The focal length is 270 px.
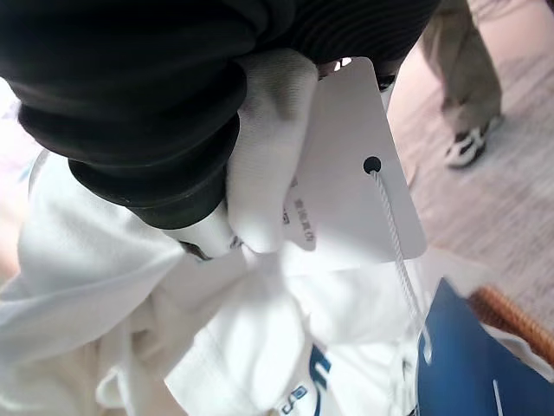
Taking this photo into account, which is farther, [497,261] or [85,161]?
[497,261]

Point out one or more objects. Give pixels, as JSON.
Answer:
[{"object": "white paper tag", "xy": [346, 173]}, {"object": "white garment", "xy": [130, 329]}]

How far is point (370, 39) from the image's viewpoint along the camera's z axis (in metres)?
0.080

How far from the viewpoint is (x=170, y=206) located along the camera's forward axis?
0.219 feet

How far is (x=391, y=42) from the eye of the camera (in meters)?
0.083

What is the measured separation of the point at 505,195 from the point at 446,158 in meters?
0.257

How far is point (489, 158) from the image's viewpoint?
2.646 feet

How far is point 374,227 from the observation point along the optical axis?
9.6cm

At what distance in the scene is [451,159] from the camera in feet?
2.940

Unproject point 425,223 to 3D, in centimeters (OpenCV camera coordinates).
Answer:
(46.4, 0.4, 79.5)

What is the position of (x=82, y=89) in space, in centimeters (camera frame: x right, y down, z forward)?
(-3.1, -2.3, 4.7)

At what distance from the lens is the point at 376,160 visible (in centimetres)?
8.8

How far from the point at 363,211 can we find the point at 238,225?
0.147 feet

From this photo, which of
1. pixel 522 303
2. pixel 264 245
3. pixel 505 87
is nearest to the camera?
pixel 264 245

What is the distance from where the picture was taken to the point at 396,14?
7.6 cm

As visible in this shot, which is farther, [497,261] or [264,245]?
[497,261]
